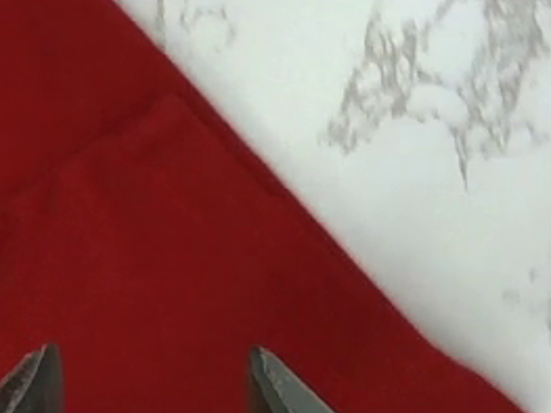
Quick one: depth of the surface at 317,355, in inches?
11.1 inches
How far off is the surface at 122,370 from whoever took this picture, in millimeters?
263 millimeters
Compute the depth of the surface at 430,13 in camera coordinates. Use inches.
11.8 inches
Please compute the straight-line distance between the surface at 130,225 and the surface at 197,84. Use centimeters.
5.3 centimeters
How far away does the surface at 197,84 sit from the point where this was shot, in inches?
10.9 inches
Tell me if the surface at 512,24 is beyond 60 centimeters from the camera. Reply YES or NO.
NO
